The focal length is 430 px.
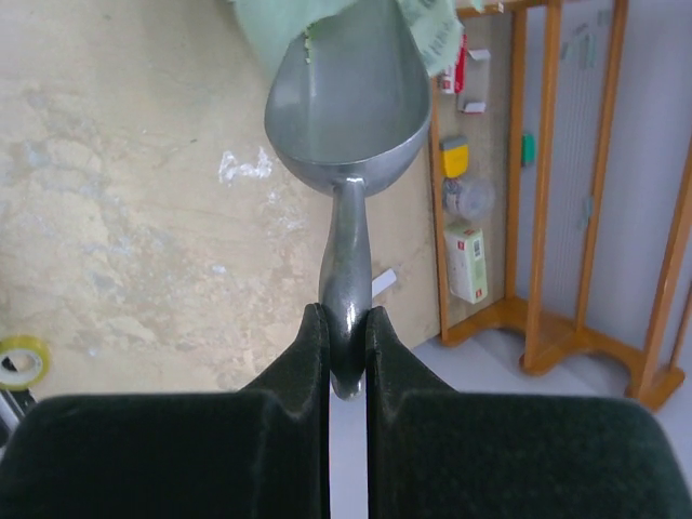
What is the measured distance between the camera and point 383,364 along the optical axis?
9.0 cm

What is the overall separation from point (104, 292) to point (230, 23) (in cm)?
29.1

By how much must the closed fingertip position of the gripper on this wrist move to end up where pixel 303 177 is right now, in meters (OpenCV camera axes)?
(-0.022, -0.056, 0.046)

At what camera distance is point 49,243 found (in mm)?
380

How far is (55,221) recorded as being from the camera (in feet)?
1.238

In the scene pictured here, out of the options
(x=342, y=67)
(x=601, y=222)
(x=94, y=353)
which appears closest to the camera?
(x=342, y=67)

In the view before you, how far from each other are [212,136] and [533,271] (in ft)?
1.388

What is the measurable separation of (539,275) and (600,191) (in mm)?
148

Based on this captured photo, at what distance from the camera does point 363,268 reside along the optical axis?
0.155 m

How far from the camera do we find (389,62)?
0.754ft

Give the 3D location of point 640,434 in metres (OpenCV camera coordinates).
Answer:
(0.023, 0.013, 0.033)

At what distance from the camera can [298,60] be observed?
233mm

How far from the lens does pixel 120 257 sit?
416 millimetres

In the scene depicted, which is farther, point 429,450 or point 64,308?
point 64,308

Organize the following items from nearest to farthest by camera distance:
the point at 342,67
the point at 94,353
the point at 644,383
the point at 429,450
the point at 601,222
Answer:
the point at 429,450
the point at 342,67
the point at 94,353
the point at 644,383
the point at 601,222

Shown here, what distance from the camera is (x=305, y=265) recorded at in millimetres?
535

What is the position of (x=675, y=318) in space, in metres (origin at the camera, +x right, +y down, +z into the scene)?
(0.418, 0.069, 0.545)

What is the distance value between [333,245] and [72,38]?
341mm

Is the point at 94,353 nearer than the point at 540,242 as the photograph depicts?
Yes

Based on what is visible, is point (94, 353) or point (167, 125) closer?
point (167, 125)

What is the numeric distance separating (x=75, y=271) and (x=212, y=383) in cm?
20.2

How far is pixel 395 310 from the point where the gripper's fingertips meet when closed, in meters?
0.503

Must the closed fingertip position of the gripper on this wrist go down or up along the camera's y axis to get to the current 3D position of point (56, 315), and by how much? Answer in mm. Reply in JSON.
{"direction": "down", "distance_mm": 32}

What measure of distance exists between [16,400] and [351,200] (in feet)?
1.385

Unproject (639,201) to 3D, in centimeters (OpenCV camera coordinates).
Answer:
(37.7, -8.4, 55.3)

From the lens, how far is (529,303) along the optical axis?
583mm

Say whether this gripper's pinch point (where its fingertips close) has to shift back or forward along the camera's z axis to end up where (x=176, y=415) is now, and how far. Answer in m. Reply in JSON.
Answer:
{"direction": "back", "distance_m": 0.116}
